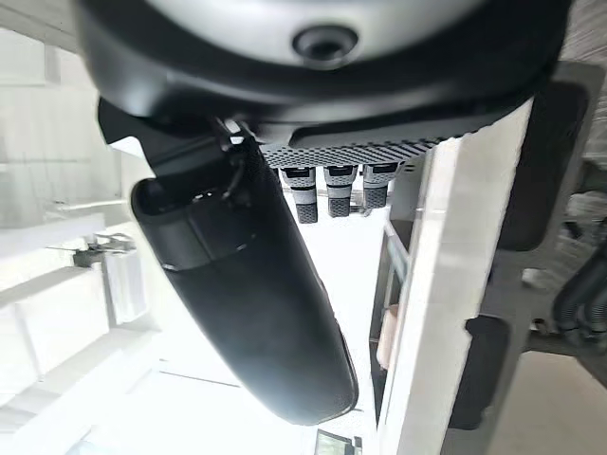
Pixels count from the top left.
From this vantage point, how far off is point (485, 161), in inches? ~10.8 inches
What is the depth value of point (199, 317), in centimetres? ~6.9 centimetres
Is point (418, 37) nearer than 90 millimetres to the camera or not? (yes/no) yes
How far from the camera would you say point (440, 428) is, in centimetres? ~37.6 centimetres
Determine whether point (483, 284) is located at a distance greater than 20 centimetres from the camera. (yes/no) yes
